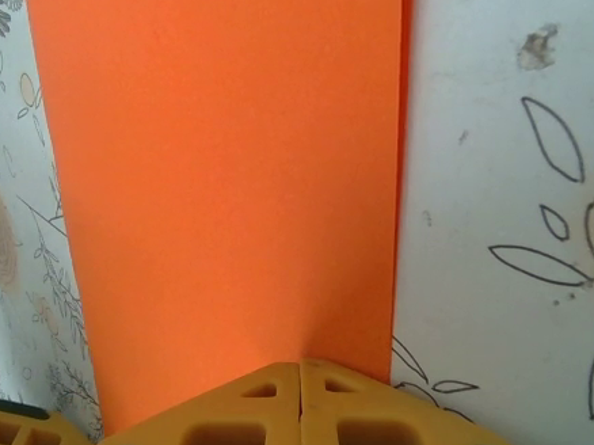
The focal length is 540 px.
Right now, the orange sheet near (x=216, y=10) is 6.6 cm from the gripper tips.
